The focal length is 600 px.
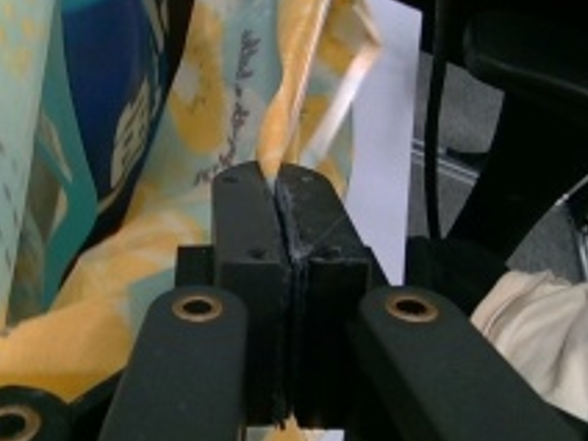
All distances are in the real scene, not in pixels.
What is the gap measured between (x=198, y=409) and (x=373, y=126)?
419 mm

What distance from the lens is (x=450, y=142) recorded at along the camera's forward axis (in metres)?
1.576

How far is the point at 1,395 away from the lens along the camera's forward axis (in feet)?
0.199

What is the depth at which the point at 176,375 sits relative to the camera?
62mm

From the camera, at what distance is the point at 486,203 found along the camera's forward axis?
595 millimetres

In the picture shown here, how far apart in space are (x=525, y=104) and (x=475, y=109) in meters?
1.240

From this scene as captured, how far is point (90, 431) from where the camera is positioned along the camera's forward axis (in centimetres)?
6.5

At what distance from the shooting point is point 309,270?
8.4cm

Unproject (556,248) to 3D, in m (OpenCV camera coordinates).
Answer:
(0.620, 0.065, 1.555)

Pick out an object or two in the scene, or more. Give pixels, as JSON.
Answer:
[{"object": "blue packet", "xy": [109, 26]}]

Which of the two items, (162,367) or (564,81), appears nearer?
(162,367)

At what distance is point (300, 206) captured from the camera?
0.325 feet

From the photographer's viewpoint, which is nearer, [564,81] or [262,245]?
[262,245]

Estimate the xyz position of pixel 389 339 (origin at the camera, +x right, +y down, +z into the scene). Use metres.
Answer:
(0.010, 0.013, 0.070)

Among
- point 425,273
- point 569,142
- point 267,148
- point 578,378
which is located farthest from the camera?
point 569,142

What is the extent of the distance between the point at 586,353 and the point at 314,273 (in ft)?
1.013

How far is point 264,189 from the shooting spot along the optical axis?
0.107 metres
